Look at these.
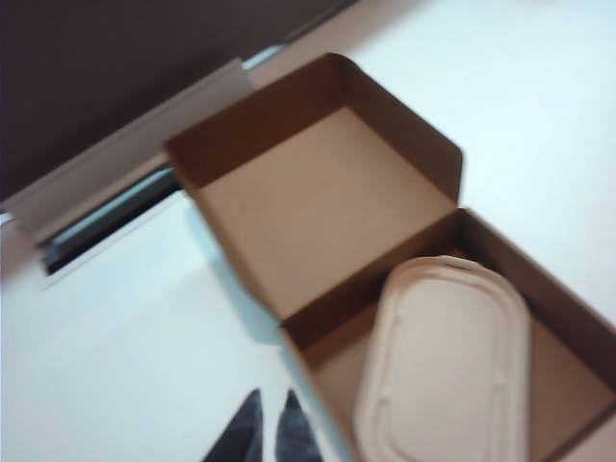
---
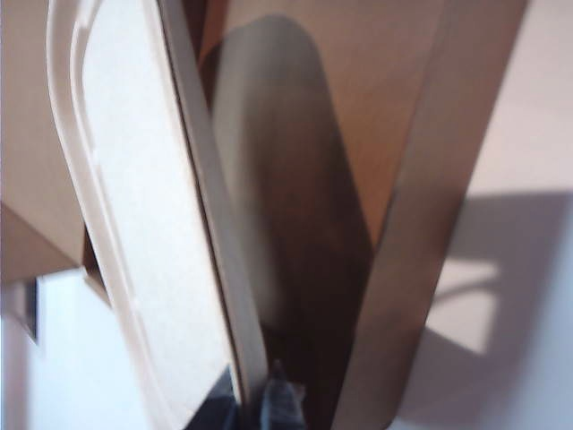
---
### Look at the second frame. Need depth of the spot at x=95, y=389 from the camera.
The spot at x=95, y=389 has a depth from the camera of 15.3 in.

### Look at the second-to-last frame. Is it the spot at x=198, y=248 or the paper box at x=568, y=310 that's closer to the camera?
Comparing how far the spot at x=198, y=248 and the paper box at x=568, y=310 are from the camera, the nearer is the paper box at x=568, y=310.

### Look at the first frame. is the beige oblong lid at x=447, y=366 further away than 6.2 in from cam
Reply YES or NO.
YES

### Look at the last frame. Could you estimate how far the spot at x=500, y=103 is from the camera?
The estimated depth of the spot at x=500, y=103 from the camera is 5.8 in.

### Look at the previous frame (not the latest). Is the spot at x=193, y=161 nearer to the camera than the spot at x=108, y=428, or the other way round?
Comparing how far the spot at x=108, y=428 and the spot at x=193, y=161 are from the camera, the nearer is the spot at x=108, y=428.

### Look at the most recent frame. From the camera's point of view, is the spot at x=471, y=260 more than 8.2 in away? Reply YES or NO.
NO

